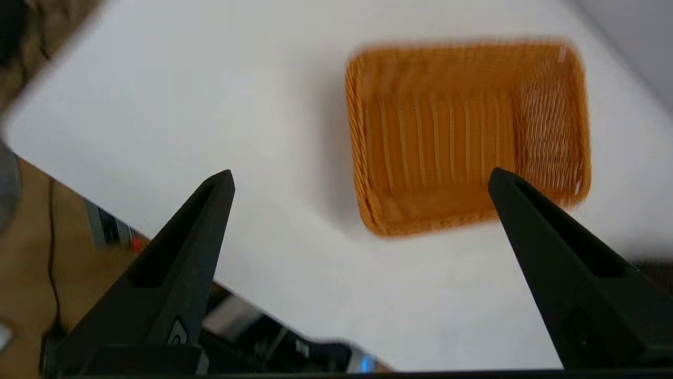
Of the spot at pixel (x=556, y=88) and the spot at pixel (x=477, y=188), the spot at pixel (x=477, y=188) is lower.
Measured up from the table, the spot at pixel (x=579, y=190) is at 8 cm.
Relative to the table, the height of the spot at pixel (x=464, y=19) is 0 cm.
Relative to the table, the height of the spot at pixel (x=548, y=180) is 5 cm.
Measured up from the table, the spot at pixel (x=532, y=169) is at 3 cm.
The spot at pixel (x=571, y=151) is 8 cm above the table.
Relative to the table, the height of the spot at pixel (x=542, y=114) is 5 cm.
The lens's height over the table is 41 cm.
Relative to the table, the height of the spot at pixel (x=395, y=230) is 9 cm.
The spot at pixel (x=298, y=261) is 0 cm above the table.
